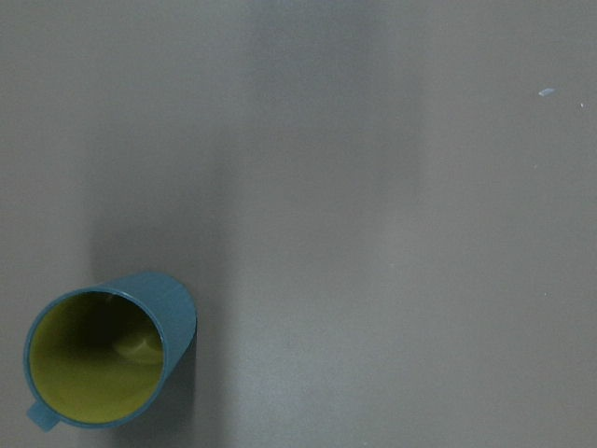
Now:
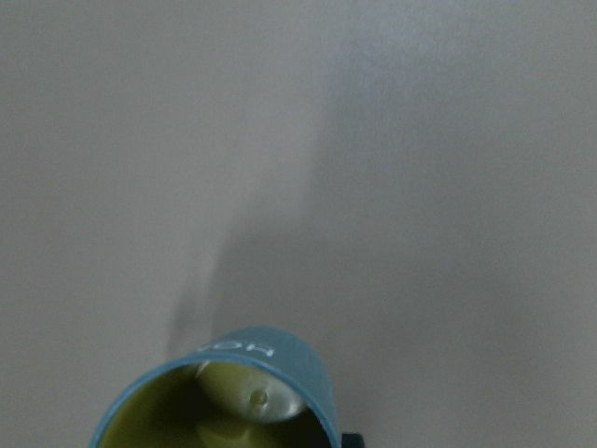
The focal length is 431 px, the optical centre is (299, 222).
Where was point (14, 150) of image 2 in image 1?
out of view
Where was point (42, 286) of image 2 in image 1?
out of view
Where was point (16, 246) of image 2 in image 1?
out of view
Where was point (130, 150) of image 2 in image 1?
out of view
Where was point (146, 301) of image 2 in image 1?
out of view
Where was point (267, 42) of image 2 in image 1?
out of view
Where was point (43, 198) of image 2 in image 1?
out of view
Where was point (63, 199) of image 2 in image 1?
out of view
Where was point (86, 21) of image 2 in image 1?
out of view
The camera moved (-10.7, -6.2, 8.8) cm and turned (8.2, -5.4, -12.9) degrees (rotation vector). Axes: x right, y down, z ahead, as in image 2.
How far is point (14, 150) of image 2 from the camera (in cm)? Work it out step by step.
Match in image 1: out of view, so can't triangulate
Estimated depth ≈ 29.3 cm
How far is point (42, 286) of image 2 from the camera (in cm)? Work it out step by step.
Match in image 1: out of view, so can't triangulate
Estimated depth ≈ 28.0 cm
